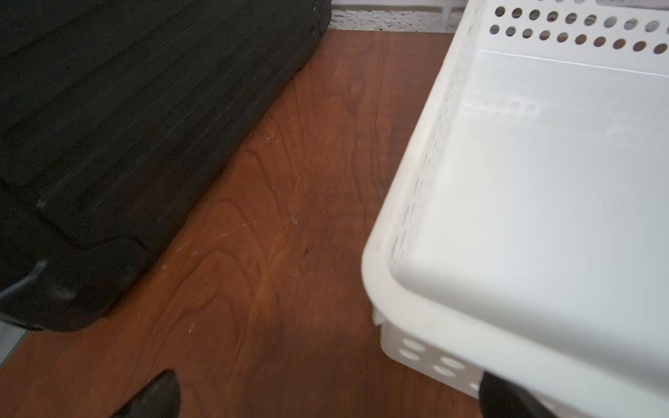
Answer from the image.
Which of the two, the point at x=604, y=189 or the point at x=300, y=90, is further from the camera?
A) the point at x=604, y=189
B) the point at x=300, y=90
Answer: B)
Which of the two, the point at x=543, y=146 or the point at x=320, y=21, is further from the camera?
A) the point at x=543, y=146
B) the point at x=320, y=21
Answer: B)
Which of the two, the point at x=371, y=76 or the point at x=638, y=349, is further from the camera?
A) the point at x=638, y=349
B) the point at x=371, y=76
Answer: B)
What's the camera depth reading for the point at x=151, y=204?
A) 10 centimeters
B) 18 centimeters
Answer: B)
